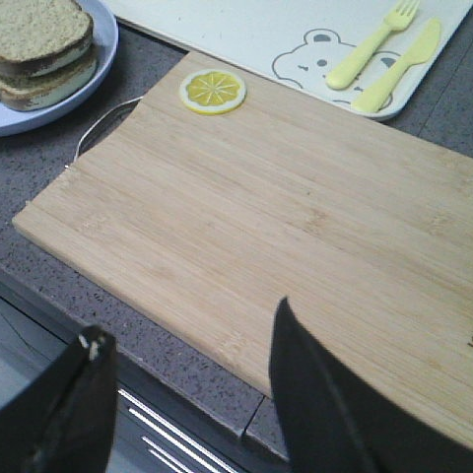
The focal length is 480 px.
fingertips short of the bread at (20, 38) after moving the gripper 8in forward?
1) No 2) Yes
2
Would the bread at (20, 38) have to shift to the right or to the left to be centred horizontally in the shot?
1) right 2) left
1
